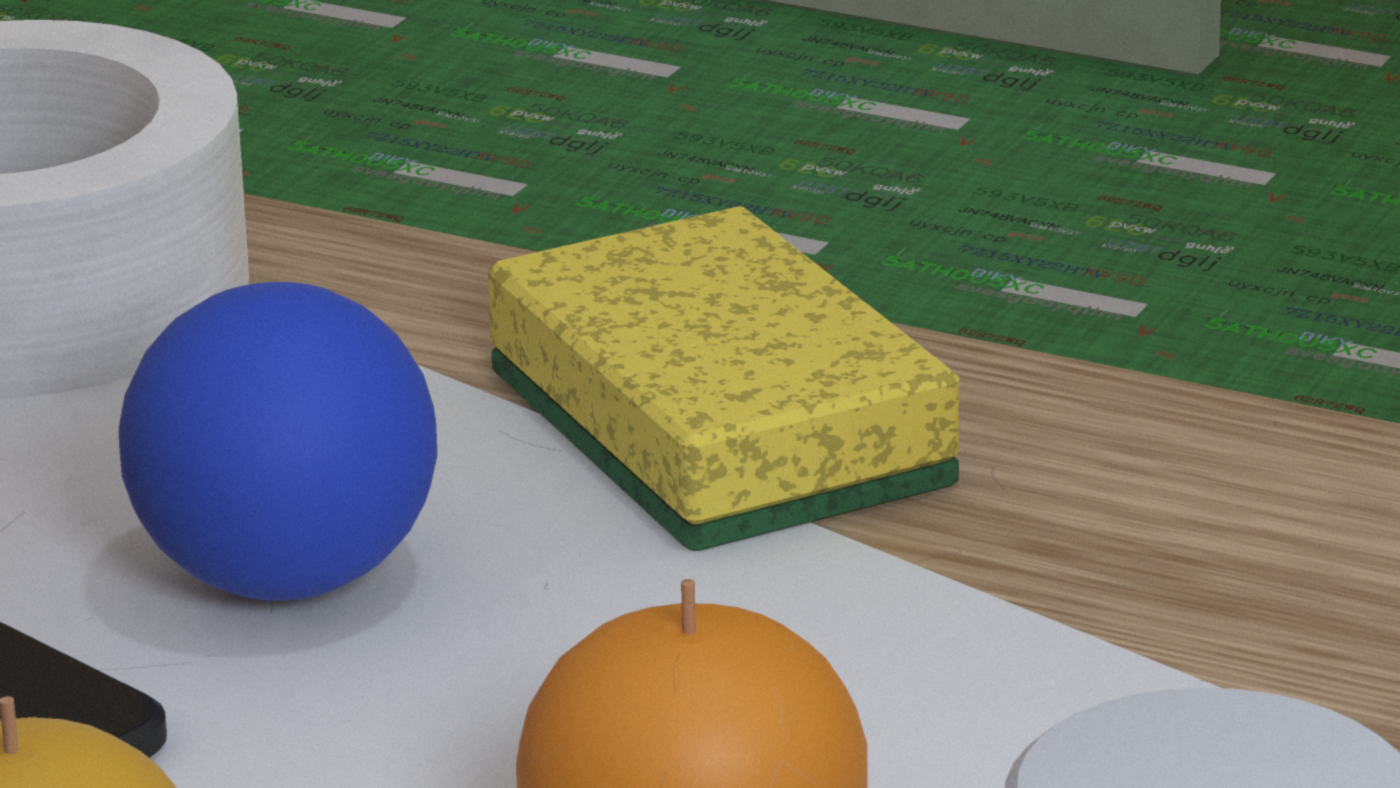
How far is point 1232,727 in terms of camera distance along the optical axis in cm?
73.7

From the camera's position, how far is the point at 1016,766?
28.72 inches

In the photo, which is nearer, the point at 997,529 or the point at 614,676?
the point at 614,676

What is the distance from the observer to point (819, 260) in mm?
2647

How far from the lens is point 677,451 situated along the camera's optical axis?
104.7 cm

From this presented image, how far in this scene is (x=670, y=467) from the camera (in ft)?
3.451

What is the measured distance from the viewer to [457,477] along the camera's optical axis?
108.8 cm

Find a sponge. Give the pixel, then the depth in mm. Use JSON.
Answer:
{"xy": [723, 377], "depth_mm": 1068}

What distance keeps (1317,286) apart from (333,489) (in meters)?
1.654

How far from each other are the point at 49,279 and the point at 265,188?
64.39 inches

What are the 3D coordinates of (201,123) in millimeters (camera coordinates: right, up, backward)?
(-116, 63, -1147)

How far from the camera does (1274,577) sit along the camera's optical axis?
1.041 meters

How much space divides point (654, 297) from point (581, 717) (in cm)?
22.9

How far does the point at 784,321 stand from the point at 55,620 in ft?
0.580

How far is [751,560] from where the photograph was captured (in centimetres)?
105.1

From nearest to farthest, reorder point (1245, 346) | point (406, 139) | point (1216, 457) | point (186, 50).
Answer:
point (1216, 457)
point (186, 50)
point (1245, 346)
point (406, 139)

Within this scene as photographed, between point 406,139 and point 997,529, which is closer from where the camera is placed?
point 997,529

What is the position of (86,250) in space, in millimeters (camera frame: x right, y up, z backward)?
(-139, 33, -1118)
